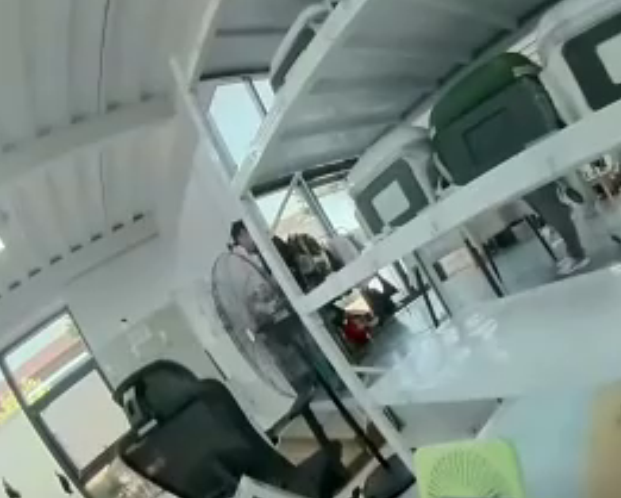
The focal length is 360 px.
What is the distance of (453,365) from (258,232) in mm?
743

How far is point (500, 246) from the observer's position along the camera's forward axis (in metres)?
3.79

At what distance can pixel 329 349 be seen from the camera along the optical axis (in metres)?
1.20

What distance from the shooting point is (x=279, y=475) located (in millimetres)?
1215

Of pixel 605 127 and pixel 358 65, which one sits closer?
pixel 605 127

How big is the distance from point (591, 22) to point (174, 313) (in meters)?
4.03

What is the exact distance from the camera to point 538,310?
898 mm

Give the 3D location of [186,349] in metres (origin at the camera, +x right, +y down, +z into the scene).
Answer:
(-1.246, 0.904, 3.730)

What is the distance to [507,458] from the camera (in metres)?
0.24

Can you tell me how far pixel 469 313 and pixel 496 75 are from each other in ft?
3.11

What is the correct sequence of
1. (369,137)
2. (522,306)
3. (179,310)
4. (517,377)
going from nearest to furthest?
(517,377)
(522,306)
(369,137)
(179,310)

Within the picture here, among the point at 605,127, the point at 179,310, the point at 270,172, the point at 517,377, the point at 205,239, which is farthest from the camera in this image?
the point at 205,239

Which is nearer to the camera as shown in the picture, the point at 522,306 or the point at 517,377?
the point at 517,377

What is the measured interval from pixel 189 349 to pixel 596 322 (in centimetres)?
371.8

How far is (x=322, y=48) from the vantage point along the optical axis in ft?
2.44

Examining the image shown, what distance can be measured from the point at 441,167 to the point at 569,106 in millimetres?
346

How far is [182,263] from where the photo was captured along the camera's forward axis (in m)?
4.31

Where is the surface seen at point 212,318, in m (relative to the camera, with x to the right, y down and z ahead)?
(-1.034, 0.675, 4.039)

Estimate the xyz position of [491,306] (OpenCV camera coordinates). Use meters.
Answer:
(0.674, 0.203, 1.258)

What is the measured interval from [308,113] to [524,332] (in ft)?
2.76

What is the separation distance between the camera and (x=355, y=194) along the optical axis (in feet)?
3.52

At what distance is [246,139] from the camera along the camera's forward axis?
5243 mm

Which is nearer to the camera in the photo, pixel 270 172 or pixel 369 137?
pixel 270 172
